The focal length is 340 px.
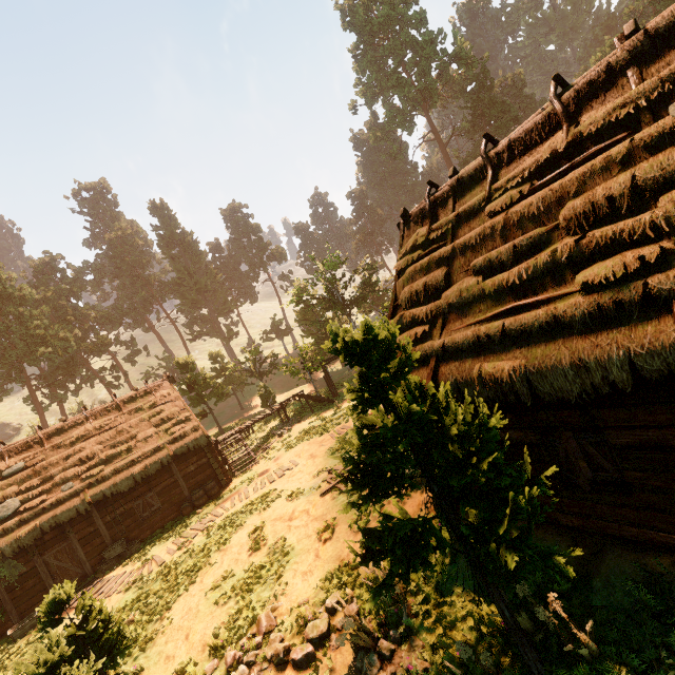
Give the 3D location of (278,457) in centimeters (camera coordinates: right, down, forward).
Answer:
(-358, 733, 2066)

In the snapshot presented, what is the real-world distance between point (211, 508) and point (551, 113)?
20.6m

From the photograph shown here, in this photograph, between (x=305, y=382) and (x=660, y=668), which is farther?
(x=305, y=382)

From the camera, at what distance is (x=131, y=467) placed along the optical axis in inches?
723

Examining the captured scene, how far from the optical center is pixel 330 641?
7836 millimetres

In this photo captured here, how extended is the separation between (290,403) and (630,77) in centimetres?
3550

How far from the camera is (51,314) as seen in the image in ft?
146

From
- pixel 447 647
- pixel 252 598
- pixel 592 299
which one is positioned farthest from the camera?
pixel 252 598

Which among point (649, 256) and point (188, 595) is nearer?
point (649, 256)

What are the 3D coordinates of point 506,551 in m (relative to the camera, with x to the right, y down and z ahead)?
(2.03, 2.57, 4.05)

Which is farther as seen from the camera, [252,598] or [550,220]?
[252,598]

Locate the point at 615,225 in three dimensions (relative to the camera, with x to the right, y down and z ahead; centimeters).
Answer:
(425, -172, 516)

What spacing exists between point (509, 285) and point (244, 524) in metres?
13.7

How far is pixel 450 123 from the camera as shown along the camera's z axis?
72.0 metres

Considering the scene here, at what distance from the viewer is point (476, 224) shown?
322 inches

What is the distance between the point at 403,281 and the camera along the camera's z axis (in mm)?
9836

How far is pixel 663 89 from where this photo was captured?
5379 mm

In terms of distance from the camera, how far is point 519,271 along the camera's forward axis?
6367mm

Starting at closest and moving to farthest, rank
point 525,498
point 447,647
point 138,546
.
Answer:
point 525,498, point 447,647, point 138,546

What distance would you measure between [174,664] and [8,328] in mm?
42981

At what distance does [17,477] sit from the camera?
17.5m

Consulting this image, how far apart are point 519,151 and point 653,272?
15.1 ft

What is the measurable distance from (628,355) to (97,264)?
68597 mm
